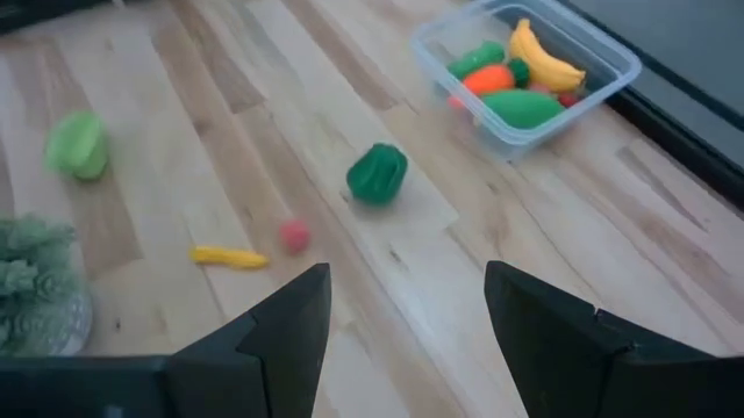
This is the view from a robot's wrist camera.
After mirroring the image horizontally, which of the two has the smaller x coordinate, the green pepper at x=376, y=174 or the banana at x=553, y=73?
the banana
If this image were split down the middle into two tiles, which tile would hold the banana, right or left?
right
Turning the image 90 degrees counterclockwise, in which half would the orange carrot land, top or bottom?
top
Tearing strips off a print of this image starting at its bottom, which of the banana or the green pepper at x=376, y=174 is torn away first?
the green pepper
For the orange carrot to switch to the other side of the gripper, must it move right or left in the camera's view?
left
